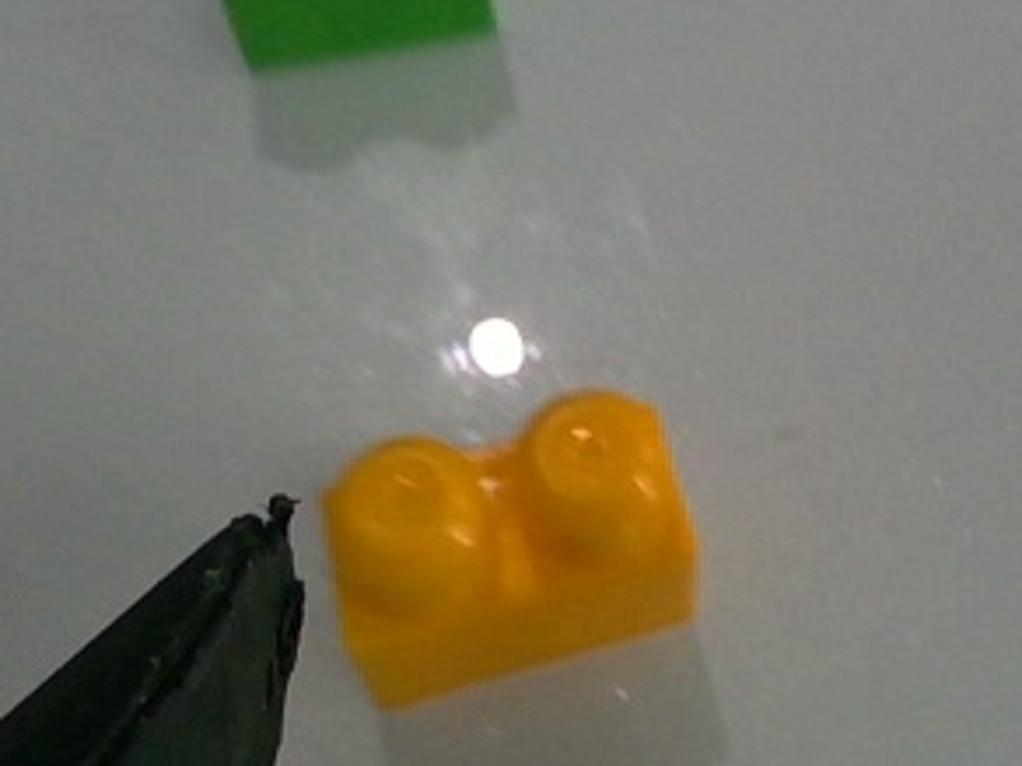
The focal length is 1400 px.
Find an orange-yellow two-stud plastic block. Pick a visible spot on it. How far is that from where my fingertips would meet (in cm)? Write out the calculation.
Where the fingertips would meet: pixel (823, 493), depth ~ 10.2 cm
Orange-yellow two-stud plastic block: pixel (509, 547), depth ~ 23.8 cm
Ahead = object depth - fingertip depth = 23.8 - 10.2 = 13.6 cm
Right of the fingertips ~ -4.1 cm
Down from the fingertips ~ 3.8 cm
Distance = sqrt(ahead**2 + right**2 + down**2) = sqrt(13.6**2 + (-4.1)**2 + 3.8**2) = 14.7 cm
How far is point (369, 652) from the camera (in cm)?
23.9
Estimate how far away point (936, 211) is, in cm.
33.8
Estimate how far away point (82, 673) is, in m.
0.081
